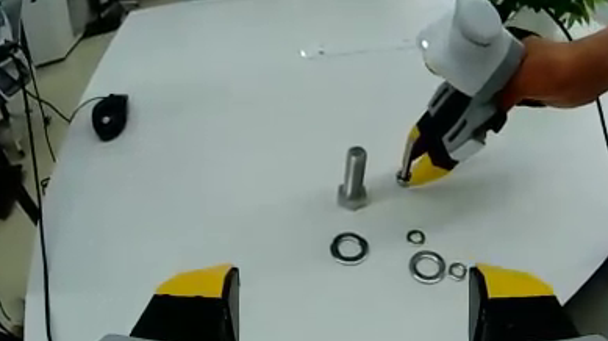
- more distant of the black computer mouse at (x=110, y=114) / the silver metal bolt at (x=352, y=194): The black computer mouse.
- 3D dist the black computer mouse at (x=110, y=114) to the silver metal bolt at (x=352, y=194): 36.1 cm.
